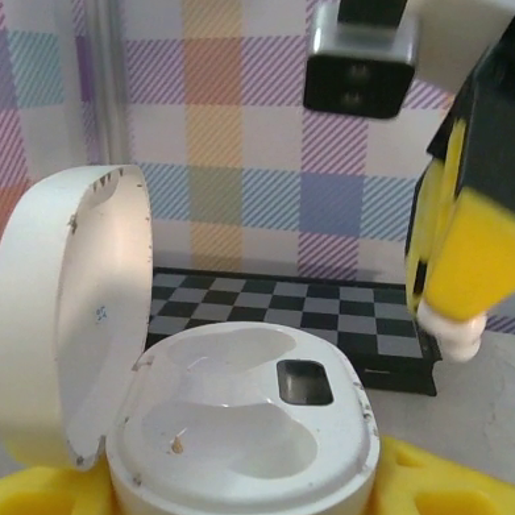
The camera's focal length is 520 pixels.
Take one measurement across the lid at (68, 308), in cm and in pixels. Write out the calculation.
True span ≈ 4.0 cm
Opposite edges: (56, 465), (79, 167)
Span in pixels = √((79 − 56)² + (465 − 167)²) = 299 px
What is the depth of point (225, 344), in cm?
9.4
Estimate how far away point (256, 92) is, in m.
0.712
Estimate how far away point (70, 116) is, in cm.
72.5
